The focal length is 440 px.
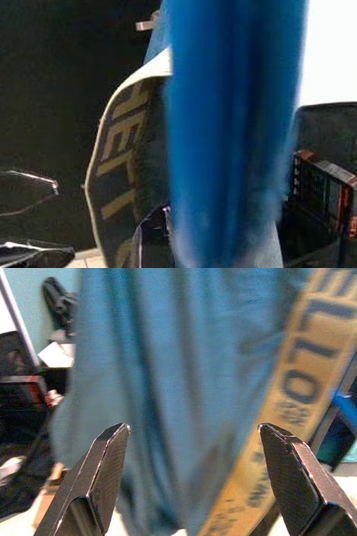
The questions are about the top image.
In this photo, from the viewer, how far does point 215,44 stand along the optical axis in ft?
0.185

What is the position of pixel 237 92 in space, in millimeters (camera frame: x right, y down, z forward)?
(8, -5, 59)

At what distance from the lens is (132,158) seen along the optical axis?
0.436 feet

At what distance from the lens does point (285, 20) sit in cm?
5.6

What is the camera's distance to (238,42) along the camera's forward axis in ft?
0.184

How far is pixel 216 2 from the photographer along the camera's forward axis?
0.054 metres

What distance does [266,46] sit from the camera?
0.186ft

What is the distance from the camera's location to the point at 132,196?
137mm

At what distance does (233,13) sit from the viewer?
5.5 cm

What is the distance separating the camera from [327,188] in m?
1.312
